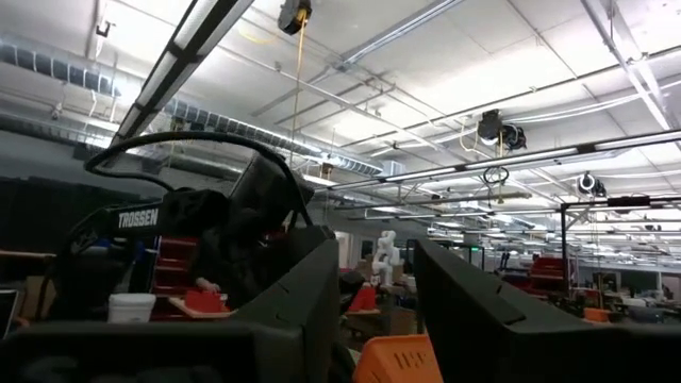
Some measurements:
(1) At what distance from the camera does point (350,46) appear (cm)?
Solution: Approx. 283.2 centimeters
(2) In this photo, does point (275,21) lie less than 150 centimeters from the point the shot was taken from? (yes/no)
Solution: No
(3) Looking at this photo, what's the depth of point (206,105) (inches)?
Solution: Approx. 144.1 inches
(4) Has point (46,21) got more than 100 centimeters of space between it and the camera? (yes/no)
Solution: Yes
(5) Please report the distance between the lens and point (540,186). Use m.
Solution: Approx. 4.716 meters
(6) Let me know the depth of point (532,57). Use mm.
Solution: Approx. 2752 millimeters
